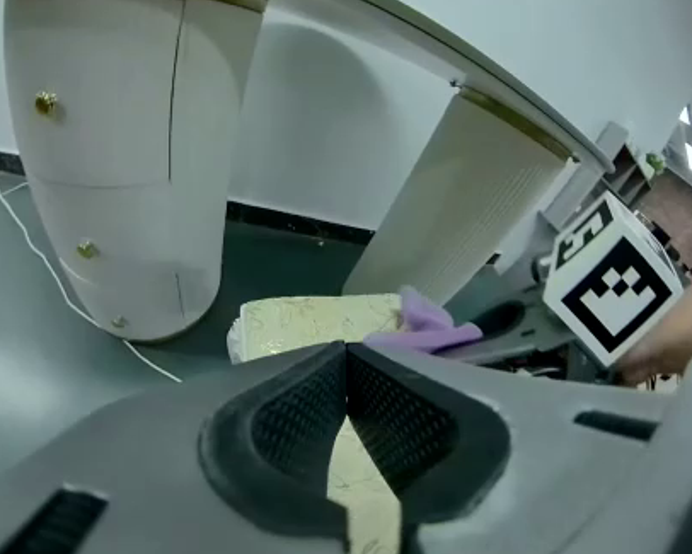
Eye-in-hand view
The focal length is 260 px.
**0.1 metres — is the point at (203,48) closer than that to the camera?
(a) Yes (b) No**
(b)

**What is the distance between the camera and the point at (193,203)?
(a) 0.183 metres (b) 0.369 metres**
(b)

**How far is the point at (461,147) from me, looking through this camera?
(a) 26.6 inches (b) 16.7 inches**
(b)

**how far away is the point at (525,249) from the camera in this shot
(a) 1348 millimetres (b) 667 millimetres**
(a)

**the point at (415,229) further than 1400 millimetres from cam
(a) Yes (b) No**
(b)

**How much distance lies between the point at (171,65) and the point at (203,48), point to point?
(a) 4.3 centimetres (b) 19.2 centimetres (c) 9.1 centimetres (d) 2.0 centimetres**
(a)

